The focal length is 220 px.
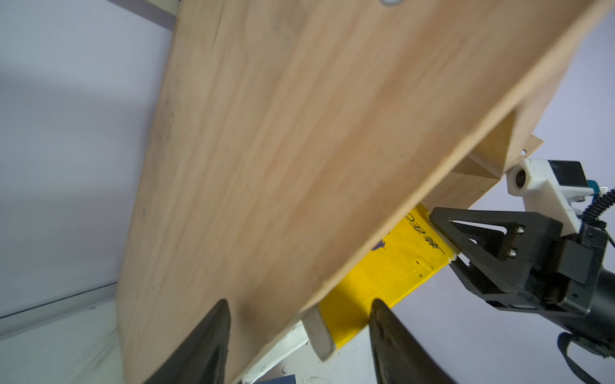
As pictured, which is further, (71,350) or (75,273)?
(75,273)

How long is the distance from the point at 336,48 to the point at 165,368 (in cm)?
9.9

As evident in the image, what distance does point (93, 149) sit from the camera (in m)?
0.21

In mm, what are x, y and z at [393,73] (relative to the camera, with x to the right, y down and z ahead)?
(24, -28, 56)

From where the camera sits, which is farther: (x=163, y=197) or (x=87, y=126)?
(x=87, y=126)

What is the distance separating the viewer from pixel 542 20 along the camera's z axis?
40mm

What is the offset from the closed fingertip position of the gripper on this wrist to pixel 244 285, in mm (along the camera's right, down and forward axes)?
(-25, -10, 4)

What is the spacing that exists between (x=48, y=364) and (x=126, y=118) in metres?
0.28

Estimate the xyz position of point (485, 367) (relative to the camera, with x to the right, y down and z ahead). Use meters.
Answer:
(0.408, 0.371, 0.479)

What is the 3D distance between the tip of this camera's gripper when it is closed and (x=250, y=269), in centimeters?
2.8

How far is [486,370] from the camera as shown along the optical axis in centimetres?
47.8

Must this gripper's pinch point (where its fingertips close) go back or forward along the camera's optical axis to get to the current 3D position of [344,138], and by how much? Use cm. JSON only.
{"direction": "back", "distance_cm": 2.8}

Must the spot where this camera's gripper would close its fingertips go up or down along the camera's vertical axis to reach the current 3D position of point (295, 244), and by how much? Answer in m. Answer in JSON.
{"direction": "up", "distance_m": 0.032}

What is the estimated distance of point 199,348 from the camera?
0.07 metres

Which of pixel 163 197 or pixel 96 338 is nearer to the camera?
pixel 163 197

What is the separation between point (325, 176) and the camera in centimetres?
7.1

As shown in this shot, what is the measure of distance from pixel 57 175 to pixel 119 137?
6.3 centimetres

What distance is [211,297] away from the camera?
118 millimetres

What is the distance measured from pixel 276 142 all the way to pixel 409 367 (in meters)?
0.08

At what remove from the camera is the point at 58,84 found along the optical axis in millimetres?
165

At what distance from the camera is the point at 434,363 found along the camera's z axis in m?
0.06

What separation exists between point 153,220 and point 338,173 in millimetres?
186

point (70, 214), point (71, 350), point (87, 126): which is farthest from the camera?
point (71, 350)

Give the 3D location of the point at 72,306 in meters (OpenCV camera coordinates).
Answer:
(-0.319, 0.152, 0.300)

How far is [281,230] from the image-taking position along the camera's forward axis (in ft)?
0.28

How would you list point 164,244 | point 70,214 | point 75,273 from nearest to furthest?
point 164,244
point 70,214
point 75,273

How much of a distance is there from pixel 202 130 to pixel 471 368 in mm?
715
